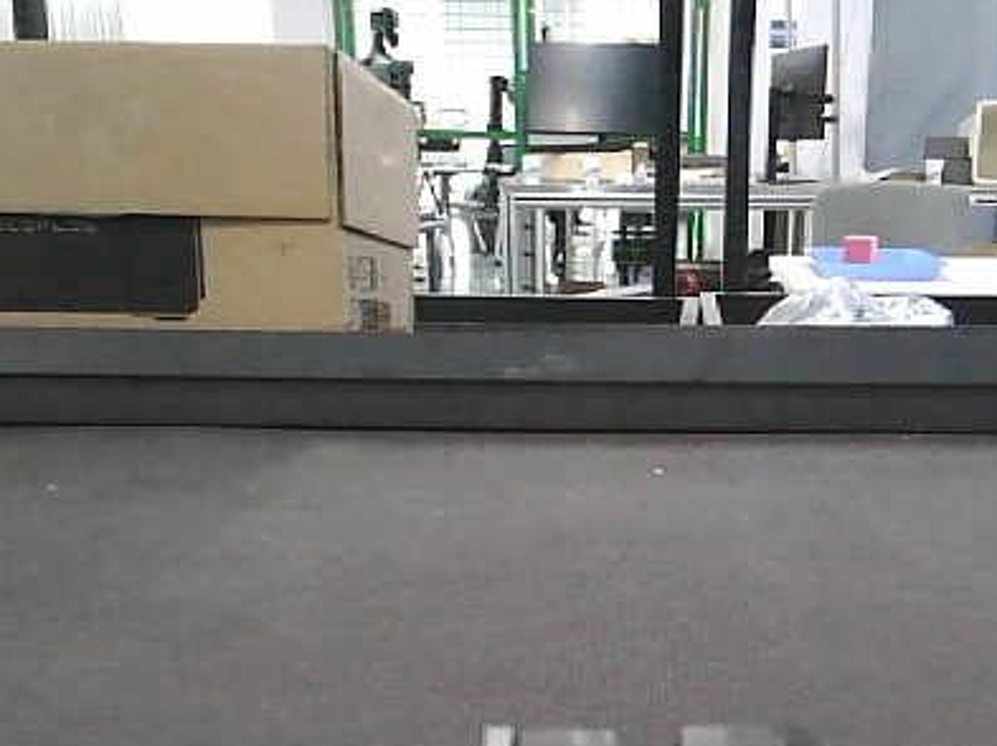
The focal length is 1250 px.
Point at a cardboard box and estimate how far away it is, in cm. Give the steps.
Pixel: (24, 183)
Opposite edges: (125, 44), (125, 323)
Apparent size = 323 - 44 = 279 px
Real size ≈ 20.8 cm
Distance = focal length × real size / apparent size = 1250 × 20.8 / 279 = 93.2 cm
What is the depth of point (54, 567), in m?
0.690
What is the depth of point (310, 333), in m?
0.957
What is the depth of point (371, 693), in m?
0.546
